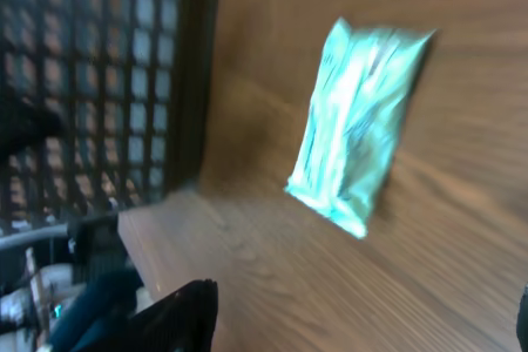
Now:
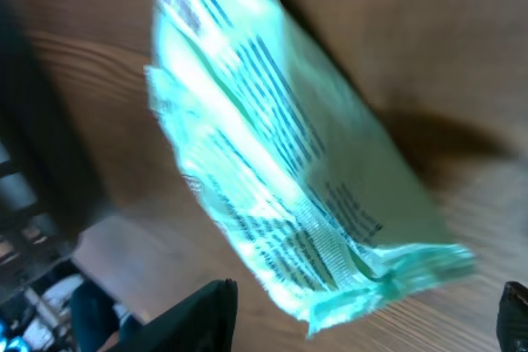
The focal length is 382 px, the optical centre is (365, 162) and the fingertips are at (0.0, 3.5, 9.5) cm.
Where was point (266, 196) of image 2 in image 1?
[322, 158]
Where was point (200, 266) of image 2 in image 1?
[241, 238]
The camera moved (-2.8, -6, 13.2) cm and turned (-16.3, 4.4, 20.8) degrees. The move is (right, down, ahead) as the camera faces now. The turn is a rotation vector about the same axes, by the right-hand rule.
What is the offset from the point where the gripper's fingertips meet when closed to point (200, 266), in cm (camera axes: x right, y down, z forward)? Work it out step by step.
Match in image 1: (241, 238)
Lens distortion: small
Without the rotation = (241, 238) rotated by (16.3, -4.4, -20.8) degrees = (228, 175)
Parallax in y = 175 - 266 = -91 px
Pixels from centre = 175 - 162 = 13 px
Depth = (focal length × move down - pixels from centre × move ahead) / parallax = (382 × (-6) - 13 × 13.2) / (-91) = (-2292 - 171.6) / (-91) = -2463.6 / (-91) = 27.1 cm
Right of the camera = (x - centre x) × depth / focal length = (200 - 365) × 27.1 / 382 = -11.7 cm
Down from the camera = (y - centre y) × depth / focal length = (266 - 162) × 27.1 / 382 = 7.4 cm
From the fingertips = (right, down, depth) - fingertips = (-11.7, 7.4, 27.1) - (0.0, 3.5, 9.5) = (-11.7, 3.9, 17.6) cm
Between the fingers? no
